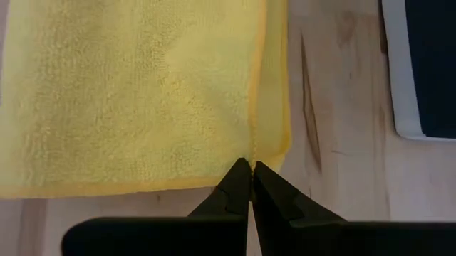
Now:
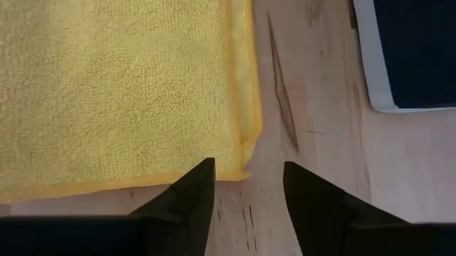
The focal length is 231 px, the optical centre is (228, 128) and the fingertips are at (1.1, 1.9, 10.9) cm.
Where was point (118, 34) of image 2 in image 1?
[161, 46]
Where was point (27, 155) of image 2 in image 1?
[71, 153]
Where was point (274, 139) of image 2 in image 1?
[299, 157]
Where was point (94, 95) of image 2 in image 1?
[135, 99]
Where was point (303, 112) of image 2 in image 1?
[329, 131]
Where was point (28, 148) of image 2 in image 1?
[73, 146]
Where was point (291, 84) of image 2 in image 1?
[318, 104]
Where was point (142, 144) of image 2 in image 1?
[176, 146]
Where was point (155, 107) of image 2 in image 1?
[190, 109]
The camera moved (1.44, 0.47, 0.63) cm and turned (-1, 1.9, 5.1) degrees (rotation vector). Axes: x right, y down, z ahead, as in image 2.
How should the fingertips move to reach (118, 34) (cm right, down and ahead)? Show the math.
Same point in image 1: (161, 46)
Lens distortion: small
Without the rotation = (161, 46) rotated by (1, -1.9, -5.1) degrees = (145, 47)
Parallax in x = 145 - 118 = 27 px
Pixels from centre = 145 - 228 = -83 px
Depth = (focal length × move right - pixels from centre × move ahead) / parallax = (231 × 1.44 - (-83) × 0.63) / 27 = (332.64 - (-52.29)) / 27 = 384.93 / 27 = 14.3 cm
Right of the camera = (x - centre x) × depth / focal length = (118 - 228) × 14.3 / 231 = -6.8 cm
Down from the camera = (y - centre y) × depth / focal length = (34 - 128) × 14.3 / 231 = -5.8 cm
Offset = (right, down, depth) - fingertips = (-6.8, -5.8, 14.3) - (1.1, 1.9, 10.9) = (-7.9, -7.7, 3.4) cm
Is that point where the fingertips would close? no
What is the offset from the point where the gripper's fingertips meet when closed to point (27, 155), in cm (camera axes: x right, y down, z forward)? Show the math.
Same point in image 1: (71, 153)
Lens distortion: small
Without the rotation = (71, 153) rotated by (1, -1.9, -5.1) degrees = (63, 164)
Parallax in x = 63 - 27 = 36 px
Pixels from centre = 63 - 228 = -165 px
Depth = (focal length × move right - pixels from centre × move ahead) / parallax = (231 × 1.44 - (-165) × 0.63) / 36 = (332.64 - (-103.95)) / 36 = 436.59 / 36 = 12.1 cm
Right of the camera = (x - centre x) × depth / focal length = (27 - 228) × 12.1 / 231 = -10.5 cm
Down from the camera = (y - centre y) × depth / focal length = (155 - 128) × 12.1 / 231 = 1.4 cm
Offset = (right, down, depth) - fingertips = (-10.5, 1.4, 12.1) - (1.1, 1.9, 10.9) = (-11.6, -0.5, 1.2) cm
Is that point where the fingertips would close? no
